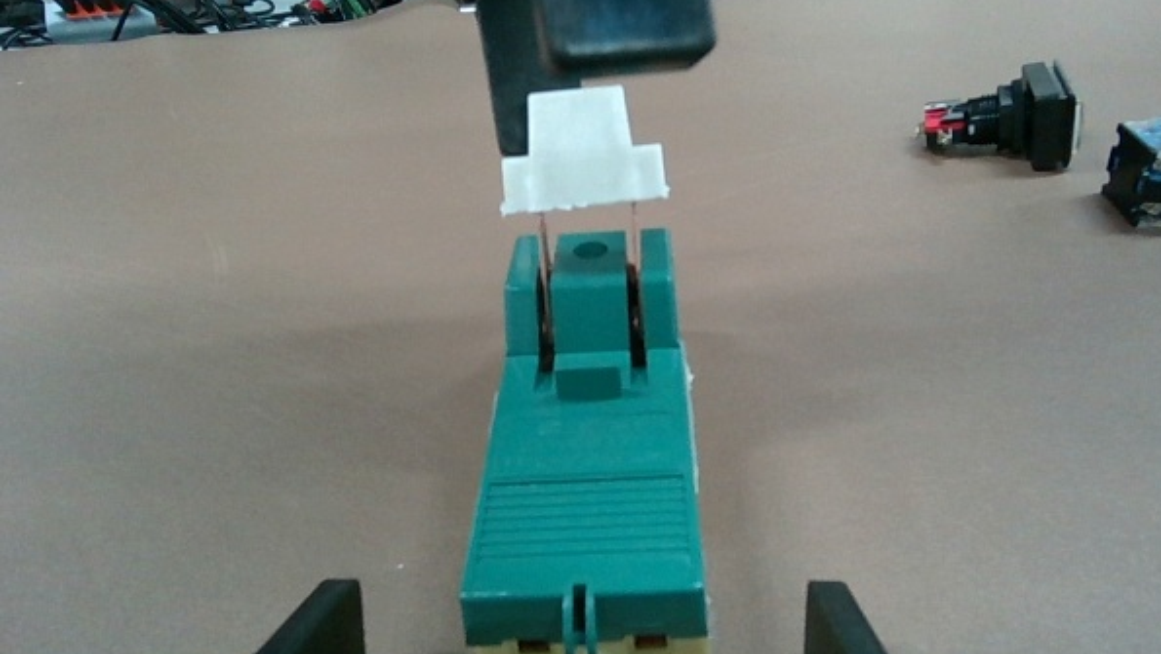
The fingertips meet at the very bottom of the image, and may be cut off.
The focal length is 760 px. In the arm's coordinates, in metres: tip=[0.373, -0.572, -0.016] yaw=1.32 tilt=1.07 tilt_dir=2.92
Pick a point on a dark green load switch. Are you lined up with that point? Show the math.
Dark green load switch: at (586, 490)
Spot straight below the gripper: (583, 626)
Offset right in the picture ≈ 0.004 m
Offset up in the picture ≈ 0.003 m
Picture right, in the arm's axes = (cos(yaw), sin(yaw)) = (cos(1.32), sin(1.32)) = (0.248, 0.969)
Picture up, in the arm's axes = (-sin(yaw), cos(yaw)) = (-0.969, 0.248)
Move = offset right × picture right + offset up × picture up = 0.004 × (0.248, 0.969) + 0.003 × (-0.969, 0.248) = (-0.002, 0.005) m
Target = tip + move = (0.373, -0.572) + (-0.002, 0.005) = (0.371, -0.567) m
Distance to move = √((-0.002)² + 0.005²) = 0.005 m
Lined up (within 0.02 m)? 0.005 < 0.02, so yes
